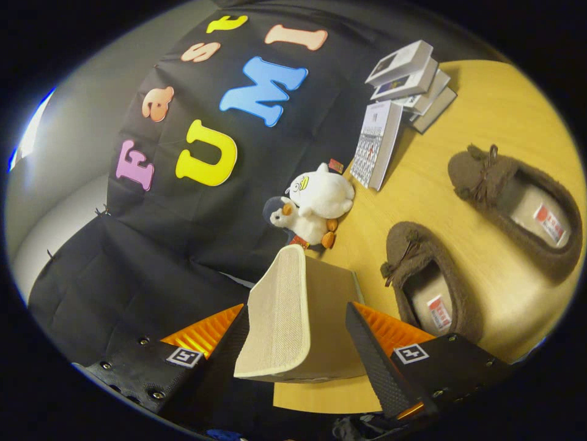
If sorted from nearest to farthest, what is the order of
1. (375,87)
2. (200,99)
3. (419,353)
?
(419,353) < (375,87) < (200,99)

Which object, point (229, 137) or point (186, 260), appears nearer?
point (229, 137)

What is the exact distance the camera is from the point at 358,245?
451 mm

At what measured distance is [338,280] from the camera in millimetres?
340

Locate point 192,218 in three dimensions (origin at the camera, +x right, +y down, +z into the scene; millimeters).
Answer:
(-538, -14, 981)

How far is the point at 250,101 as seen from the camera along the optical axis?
710 mm

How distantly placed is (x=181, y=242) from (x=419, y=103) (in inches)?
49.30

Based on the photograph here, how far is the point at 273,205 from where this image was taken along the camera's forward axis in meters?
0.575

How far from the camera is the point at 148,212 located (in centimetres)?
96.4

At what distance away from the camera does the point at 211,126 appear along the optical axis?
772 millimetres

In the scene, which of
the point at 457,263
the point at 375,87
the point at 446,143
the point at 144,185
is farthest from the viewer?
the point at 144,185

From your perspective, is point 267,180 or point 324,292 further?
point 267,180

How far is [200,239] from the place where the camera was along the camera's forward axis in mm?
1031

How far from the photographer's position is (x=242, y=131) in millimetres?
784

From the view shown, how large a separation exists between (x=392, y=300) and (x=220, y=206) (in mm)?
882

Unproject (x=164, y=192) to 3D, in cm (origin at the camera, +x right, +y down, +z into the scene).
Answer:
(-70.4, -18.5, 92.2)

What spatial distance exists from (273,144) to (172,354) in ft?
2.862

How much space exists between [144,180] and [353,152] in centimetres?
111.0

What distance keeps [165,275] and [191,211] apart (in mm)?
423

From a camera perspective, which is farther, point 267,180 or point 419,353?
point 267,180

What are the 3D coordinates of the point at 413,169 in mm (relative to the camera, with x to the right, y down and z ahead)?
(247, -123, 351)

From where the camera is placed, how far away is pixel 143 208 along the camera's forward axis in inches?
37.62

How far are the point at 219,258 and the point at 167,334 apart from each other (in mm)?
580
